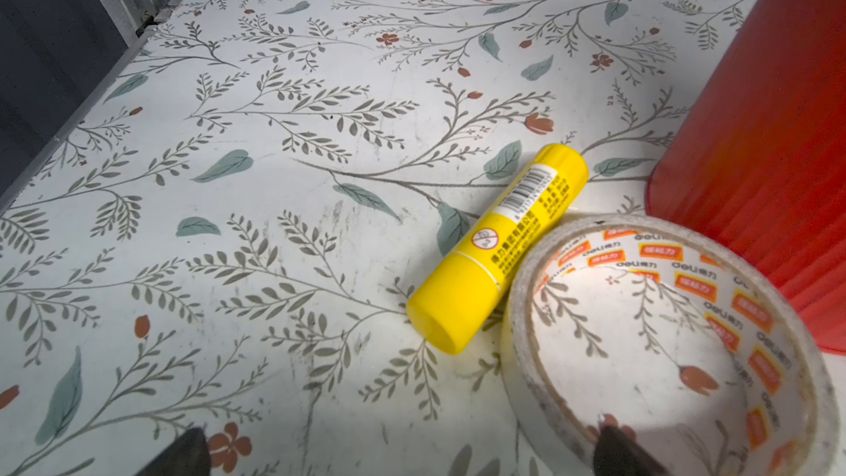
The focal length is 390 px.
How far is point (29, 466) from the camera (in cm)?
13.4
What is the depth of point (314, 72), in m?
0.26
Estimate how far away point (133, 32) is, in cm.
38.6
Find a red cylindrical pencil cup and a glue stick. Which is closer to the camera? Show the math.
Red cylindrical pencil cup: pixel (805, 168), depth: about 10.9 cm
Glue stick: pixel (463, 289), depth: about 13.5 cm
Depths: 10.9 < 13.5
Closer to the camera: red cylindrical pencil cup
